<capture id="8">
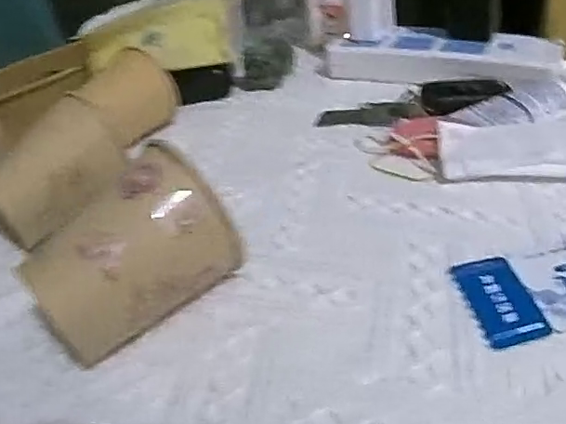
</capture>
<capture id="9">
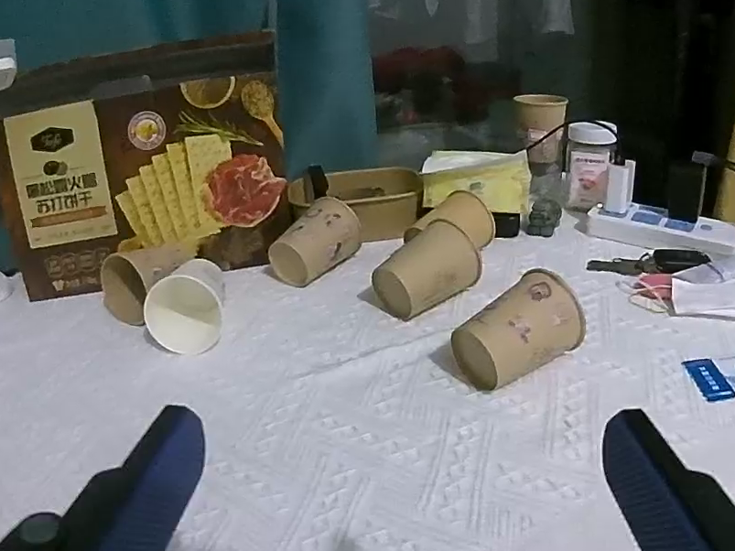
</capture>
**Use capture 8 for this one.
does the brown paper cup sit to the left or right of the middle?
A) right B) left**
B) left

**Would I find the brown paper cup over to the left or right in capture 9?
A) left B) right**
B) right

